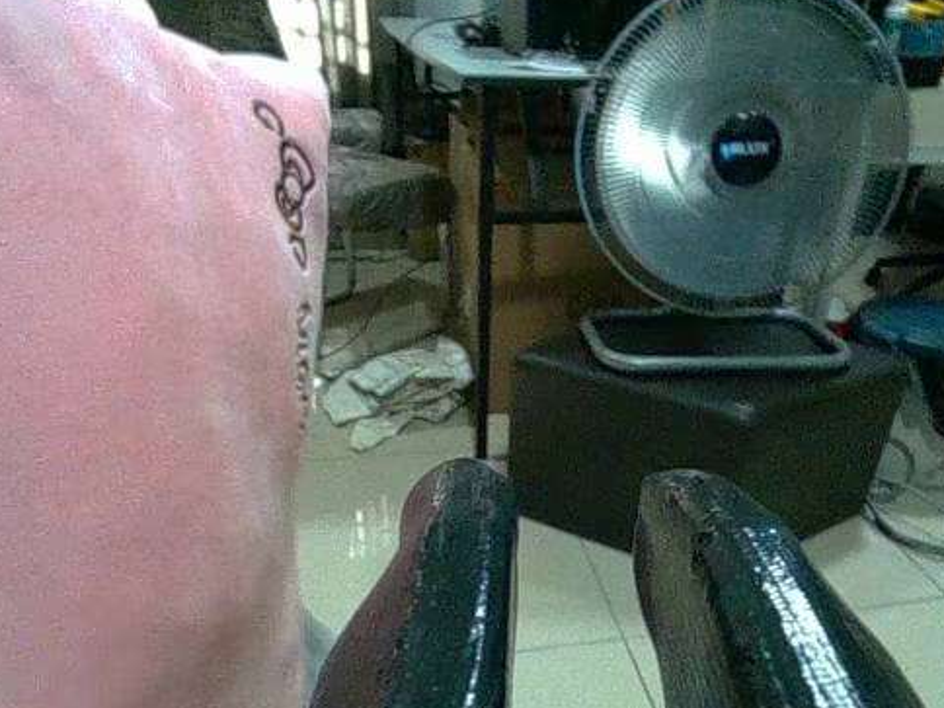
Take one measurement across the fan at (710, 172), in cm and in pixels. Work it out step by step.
Actual size ≈ 42.1 cm
Edges: (576, 172), (904, 172)
Size in the image = 904 − 576 = 328 px
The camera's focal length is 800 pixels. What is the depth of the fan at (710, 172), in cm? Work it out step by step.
Depth = focal length × actual size / size in the image = 800 × 42.1 / 328 = 102.7 cm
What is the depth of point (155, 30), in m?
0.233
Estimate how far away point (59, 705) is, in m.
0.195
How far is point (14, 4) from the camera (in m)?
0.192
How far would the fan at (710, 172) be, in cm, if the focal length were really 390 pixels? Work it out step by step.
Depth = focal length × actual size / size in the image = 390 × 42.1 / 328 = 50.1 cm
